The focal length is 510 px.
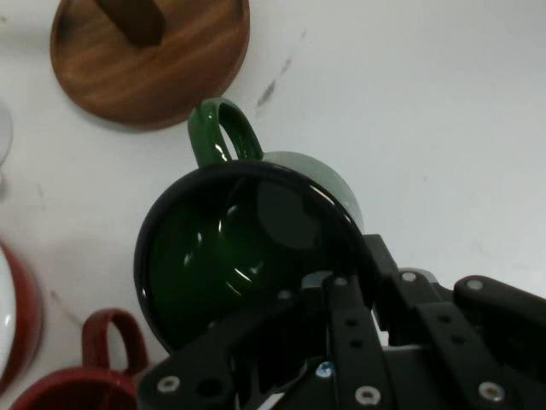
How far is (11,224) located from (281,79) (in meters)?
0.213

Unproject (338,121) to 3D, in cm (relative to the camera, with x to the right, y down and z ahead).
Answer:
(4.3, -5.5, 34.2)

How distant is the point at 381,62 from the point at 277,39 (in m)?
0.074

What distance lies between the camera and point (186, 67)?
1.133 ft

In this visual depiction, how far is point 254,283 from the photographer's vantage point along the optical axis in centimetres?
23.3

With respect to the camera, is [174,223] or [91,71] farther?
[91,71]

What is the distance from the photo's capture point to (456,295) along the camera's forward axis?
0.142 m

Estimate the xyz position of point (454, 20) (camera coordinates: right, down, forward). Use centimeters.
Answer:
(12.2, -12.4, 35.2)

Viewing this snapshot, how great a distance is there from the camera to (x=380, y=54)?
1.154 ft

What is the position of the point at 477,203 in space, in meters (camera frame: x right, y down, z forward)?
(0.124, 0.000, 0.316)

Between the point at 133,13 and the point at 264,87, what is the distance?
9.5 cm

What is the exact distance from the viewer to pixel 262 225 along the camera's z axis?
23.5 cm

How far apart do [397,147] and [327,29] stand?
100 millimetres

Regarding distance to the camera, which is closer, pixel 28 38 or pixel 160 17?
pixel 160 17

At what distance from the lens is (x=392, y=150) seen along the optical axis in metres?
0.331

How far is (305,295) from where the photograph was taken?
152mm

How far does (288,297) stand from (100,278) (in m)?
0.233

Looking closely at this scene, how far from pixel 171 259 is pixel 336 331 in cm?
11.0

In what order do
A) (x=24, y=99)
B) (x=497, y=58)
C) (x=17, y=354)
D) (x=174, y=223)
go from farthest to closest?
(x=24, y=99), (x=497, y=58), (x=17, y=354), (x=174, y=223)

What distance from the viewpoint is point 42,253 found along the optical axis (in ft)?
1.163

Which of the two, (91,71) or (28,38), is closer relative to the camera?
(91,71)

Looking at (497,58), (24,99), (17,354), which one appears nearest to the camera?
(17,354)

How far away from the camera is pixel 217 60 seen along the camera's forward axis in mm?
344
